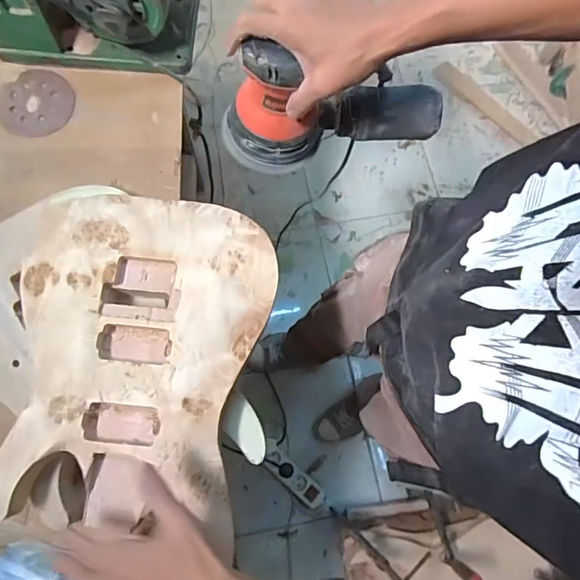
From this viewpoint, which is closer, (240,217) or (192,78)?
(240,217)

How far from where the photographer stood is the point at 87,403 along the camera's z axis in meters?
0.506

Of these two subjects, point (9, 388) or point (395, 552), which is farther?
point (395, 552)

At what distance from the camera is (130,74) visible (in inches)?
27.75

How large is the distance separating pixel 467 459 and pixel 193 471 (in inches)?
11.23

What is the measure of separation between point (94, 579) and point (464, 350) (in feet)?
1.228

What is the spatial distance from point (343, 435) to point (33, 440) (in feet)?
2.913

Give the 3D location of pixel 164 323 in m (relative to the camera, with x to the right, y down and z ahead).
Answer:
(-0.146, 0.039, 0.535)

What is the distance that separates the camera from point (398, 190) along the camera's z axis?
1472 millimetres

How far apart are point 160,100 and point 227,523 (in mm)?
587

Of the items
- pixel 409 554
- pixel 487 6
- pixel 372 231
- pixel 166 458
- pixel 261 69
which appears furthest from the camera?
pixel 372 231

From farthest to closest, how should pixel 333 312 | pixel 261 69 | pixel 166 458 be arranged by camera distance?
pixel 333 312, pixel 166 458, pixel 261 69

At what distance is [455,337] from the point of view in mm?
348

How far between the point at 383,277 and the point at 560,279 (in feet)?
1.155

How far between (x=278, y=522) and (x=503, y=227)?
110.1cm

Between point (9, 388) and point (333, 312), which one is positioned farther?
point (333, 312)

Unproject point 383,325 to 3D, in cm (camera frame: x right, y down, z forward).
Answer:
(10.3, 4.0, 52.5)

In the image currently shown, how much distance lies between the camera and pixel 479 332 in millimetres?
324

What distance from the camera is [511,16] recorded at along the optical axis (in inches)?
14.98

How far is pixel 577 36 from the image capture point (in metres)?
0.389

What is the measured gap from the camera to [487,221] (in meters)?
0.356

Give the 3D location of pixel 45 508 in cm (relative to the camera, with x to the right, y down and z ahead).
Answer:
(-27.5, 24.6, 52.0)

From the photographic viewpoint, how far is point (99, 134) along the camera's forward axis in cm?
67.6
